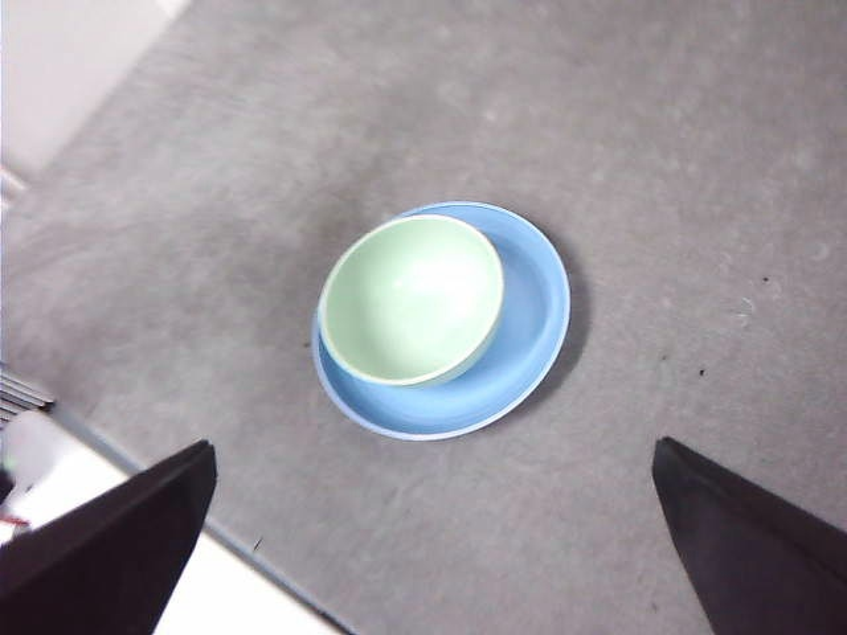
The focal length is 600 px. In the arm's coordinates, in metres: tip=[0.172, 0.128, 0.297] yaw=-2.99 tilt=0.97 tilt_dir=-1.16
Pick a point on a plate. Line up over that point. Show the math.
Plate: pixel (534, 318)
Going straight down, the gripper lands at: (599, 607)
Gap right in the picture ≈ -0.018 m
Gap up in the picture ≈ 0.188 m
Picture right, in the arm's axes = (cos(yaw), sin(yaw)) = (cos(-2.99), sin(-2.99)) = (-0.989, -0.151)
Picture up, in the arm's axes = (-sin(yaw), cos(yaw)) = (0.151, -0.989)
Move = gap right × picture right + gap up × picture up = -0.018 × (-0.989, -0.151) + 0.188 × (0.151, -0.989) = (0.046, -0.183) m
Goal = tip + move = (0.172, 0.128) + (0.046, -0.183) = (0.218, -0.055) m
Distance to move = √(0.046² + (-0.183)²) = 0.189 m
Lined up already (within 0.02 m)? 0.189 ≥ 0.02, so no
